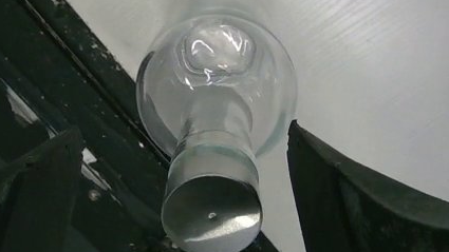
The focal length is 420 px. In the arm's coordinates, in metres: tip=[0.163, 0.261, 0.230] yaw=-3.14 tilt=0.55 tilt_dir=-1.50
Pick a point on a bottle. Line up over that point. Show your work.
Bottle: at (217, 77)
Going straight down, the gripper lands at: (194, 74)
Offset right in the image ≈ 0.011 m
Offset up in the image ≈ -0.001 m
Image right, in the arm's axes = (cos(yaw), sin(yaw)) = (cos(-3.14), sin(-3.14)) = (-1.000, -0.002)
Image up, in the arm's axes = (-sin(yaw), cos(yaw)) = (0.002, -1.000)
Move = offset right * image right + offset up * image up = 0.011 * (-1.000, -0.002) + (-0.001) * (0.002, -1.000) = (-0.011, 0.001) m
Target = tip + move = (0.163, 0.261) + (-0.011, 0.001) = (0.152, 0.262) m
Distance to move = sqrt((-0.011)^2 + 0.001^2) = 0.011 m
Already lined up (within 0.02 m)? 0.011 < 0.02, so yes
